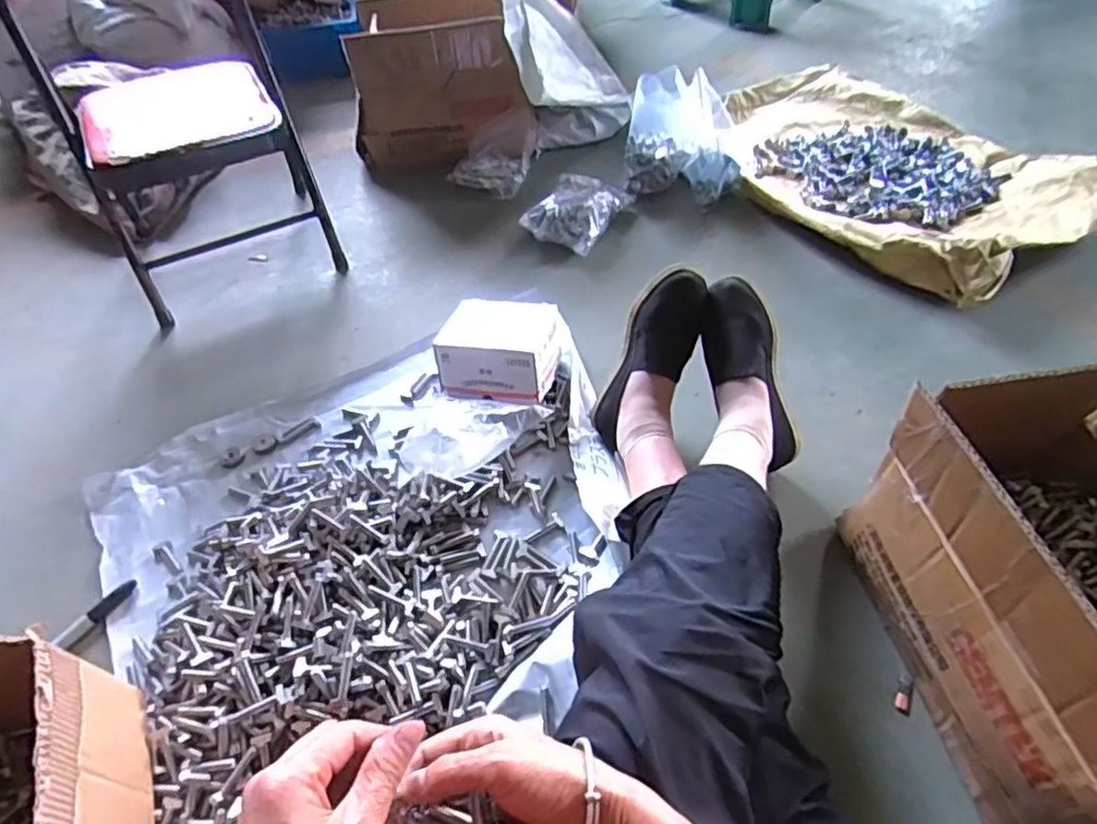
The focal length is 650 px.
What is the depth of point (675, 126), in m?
1.14
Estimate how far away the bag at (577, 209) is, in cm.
119.2
